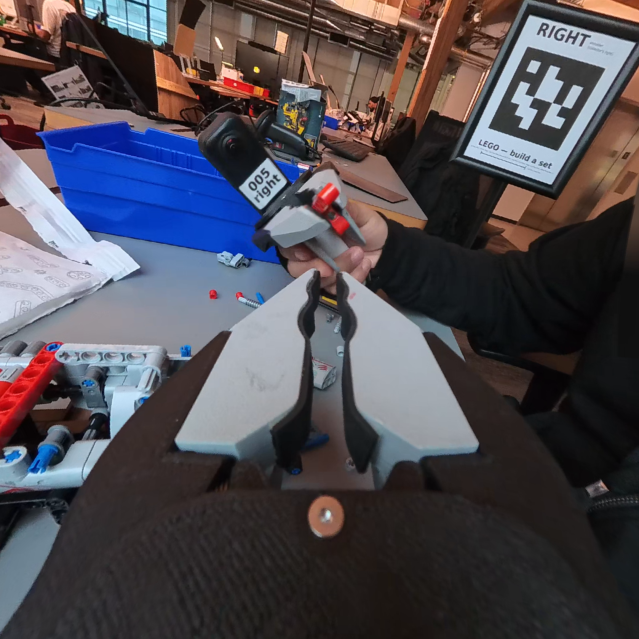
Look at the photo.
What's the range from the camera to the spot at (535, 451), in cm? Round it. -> 6
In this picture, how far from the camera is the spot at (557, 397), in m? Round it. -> 0.48
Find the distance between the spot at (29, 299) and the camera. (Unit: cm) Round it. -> 25
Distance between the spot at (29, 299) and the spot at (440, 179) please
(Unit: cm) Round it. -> 117
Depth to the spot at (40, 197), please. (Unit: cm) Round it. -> 35
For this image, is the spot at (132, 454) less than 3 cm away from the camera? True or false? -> False.
